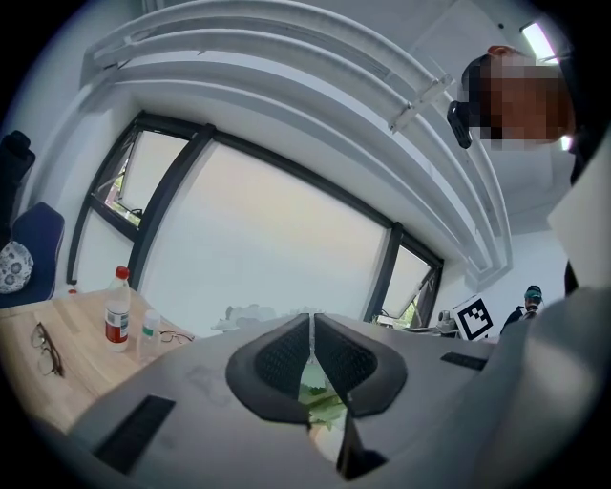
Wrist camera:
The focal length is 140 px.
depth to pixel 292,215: 93 cm
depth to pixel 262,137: 74 cm
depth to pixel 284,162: 87 cm
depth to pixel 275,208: 90 cm
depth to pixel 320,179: 93 cm
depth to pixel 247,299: 81 cm
